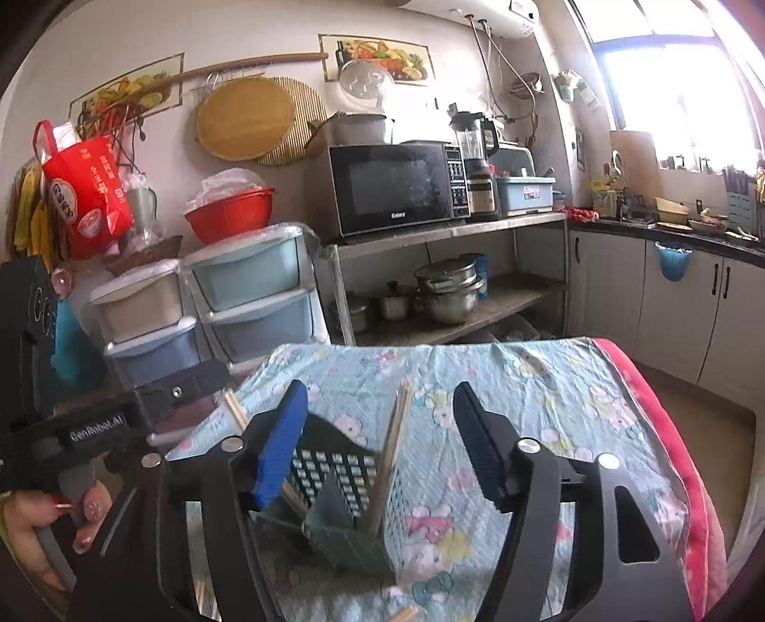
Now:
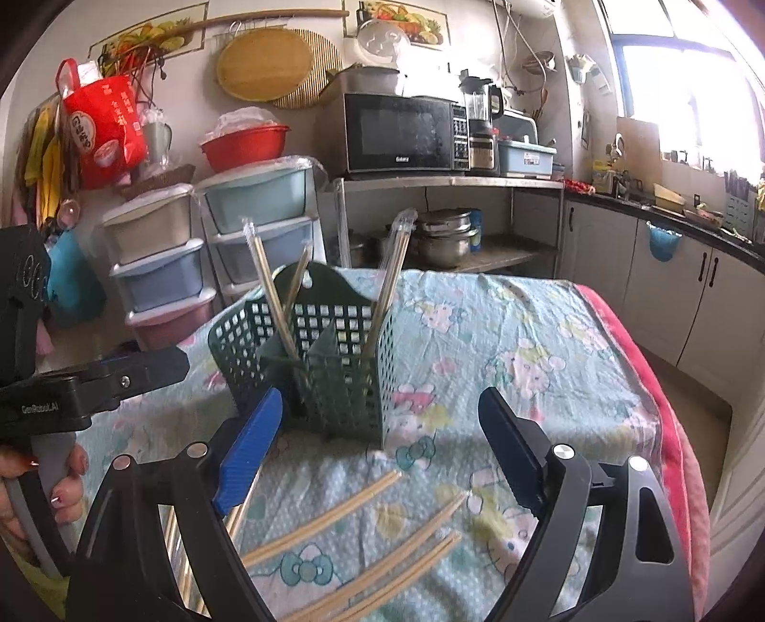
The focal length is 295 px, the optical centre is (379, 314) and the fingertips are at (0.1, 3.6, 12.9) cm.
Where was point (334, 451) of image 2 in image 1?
[348, 588]
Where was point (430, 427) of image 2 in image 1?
[447, 560]
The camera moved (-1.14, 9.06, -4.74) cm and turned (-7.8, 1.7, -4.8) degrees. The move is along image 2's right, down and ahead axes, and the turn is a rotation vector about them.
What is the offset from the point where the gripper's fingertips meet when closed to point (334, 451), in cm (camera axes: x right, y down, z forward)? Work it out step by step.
Match in image 1: (348, 588)
Lens distortion: too large to triangulate
Depth by eye ≈ 26.1 cm
Right of the camera ≈ -4.3 cm
Down from the camera ≈ 13.3 cm
Offset = (right, down, depth) − fingertips = (-4.3, 13.3, 26.1) − (0.1, 3.6, 12.9) = (-4.4, 9.7, 13.2) cm
If I closed now, would that point be between the fingertips? no
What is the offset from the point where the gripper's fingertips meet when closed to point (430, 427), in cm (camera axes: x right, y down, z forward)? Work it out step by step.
Match in image 1: (447, 560)
Lens distortion: too large to triangulate
Depth by eye ≈ 27.2 cm
Right of the camera ≈ 5.0 cm
Down from the camera ≈ 11.0 cm
Offset = (right, down, depth) − fingertips = (5.0, 11.0, 27.2) − (0.1, 3.6, 12.9) = (4.9, 7.4, 14.3) cm
If I closed now, would that point be between the fingertips? no
